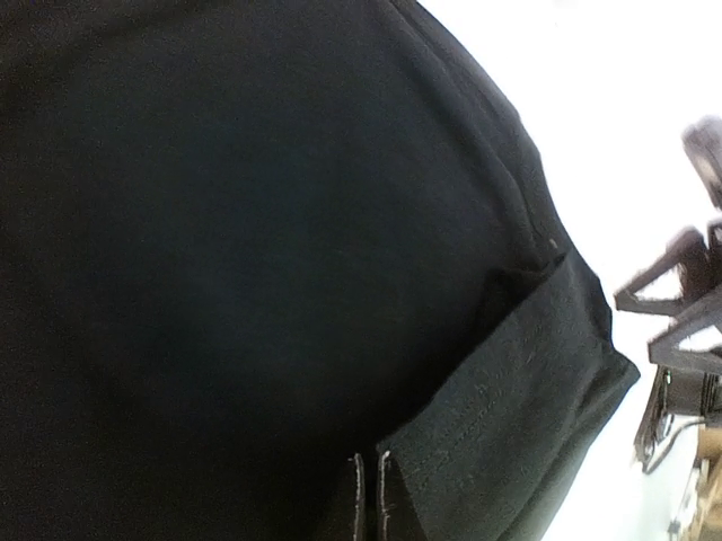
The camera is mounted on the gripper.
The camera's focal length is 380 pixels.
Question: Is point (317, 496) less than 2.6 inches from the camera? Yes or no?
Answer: No.

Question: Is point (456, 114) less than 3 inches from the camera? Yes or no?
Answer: No.

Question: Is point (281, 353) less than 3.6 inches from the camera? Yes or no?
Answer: No.

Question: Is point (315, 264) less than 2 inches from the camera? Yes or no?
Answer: No.

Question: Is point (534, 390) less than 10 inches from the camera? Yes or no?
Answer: Yes.

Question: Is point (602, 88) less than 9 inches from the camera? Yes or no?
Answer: No.

